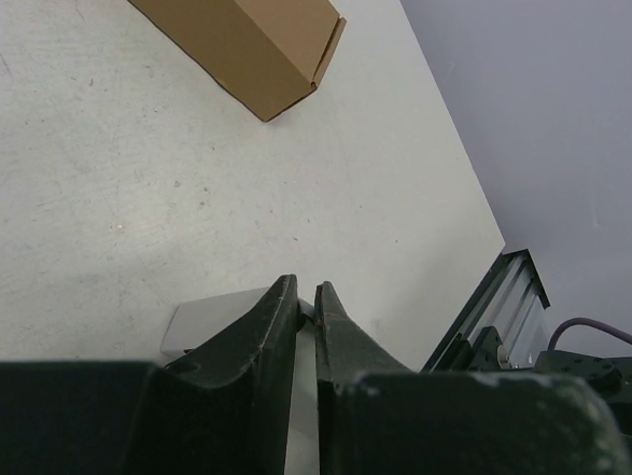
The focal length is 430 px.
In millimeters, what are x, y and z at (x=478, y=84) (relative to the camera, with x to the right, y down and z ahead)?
(227, -213, 587)

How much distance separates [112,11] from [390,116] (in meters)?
0.28

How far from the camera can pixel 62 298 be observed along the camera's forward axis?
178 millimetres

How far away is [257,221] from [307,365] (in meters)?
0.14

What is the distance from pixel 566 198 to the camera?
0.57 meters

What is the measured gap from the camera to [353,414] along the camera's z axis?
0.03 metres

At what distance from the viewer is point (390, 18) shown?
50.5 centimetres

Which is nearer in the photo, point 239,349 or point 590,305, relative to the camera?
point 239,349

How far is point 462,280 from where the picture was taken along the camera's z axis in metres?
0.45

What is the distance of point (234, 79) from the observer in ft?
0.88

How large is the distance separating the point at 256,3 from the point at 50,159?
0.14 m

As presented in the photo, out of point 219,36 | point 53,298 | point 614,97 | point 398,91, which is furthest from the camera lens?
point 614,97

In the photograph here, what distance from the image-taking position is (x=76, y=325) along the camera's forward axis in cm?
17.8

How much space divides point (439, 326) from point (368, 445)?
386mm

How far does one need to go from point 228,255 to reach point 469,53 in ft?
1.65

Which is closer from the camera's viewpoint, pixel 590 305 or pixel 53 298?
pixel 53 298

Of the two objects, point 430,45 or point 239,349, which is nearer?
point 239,349

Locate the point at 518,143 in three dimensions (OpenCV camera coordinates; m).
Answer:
(0.280, -0.129, 0.581)

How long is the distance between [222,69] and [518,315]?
18.56 inches

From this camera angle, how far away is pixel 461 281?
449mm

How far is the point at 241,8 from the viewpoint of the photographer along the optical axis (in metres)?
0.23

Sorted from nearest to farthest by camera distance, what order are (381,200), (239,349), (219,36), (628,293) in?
(239,349), (219,36), (381,200), (628,293)

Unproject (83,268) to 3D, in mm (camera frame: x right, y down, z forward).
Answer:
(-103, 14, 186)
